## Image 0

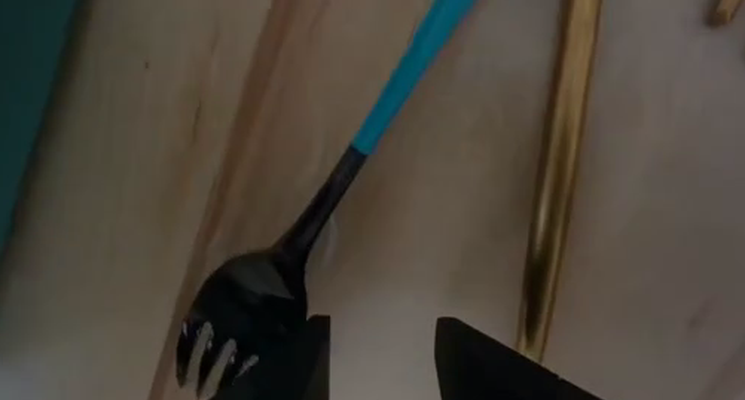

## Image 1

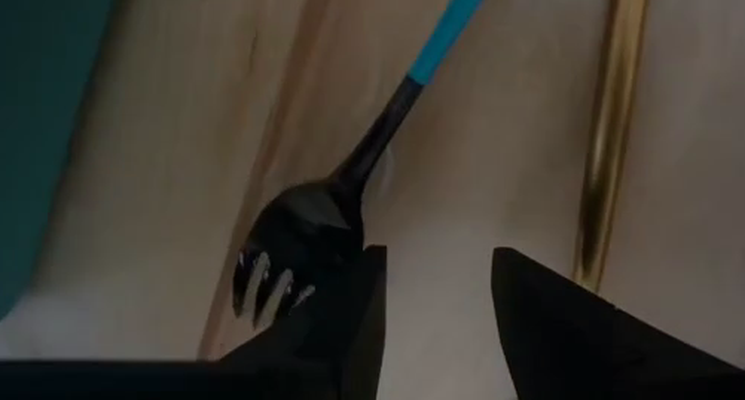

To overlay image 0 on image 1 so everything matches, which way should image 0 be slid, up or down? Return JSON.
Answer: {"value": "up"}
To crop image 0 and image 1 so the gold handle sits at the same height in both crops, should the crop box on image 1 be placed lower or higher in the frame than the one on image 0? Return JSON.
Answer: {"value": "higher"}
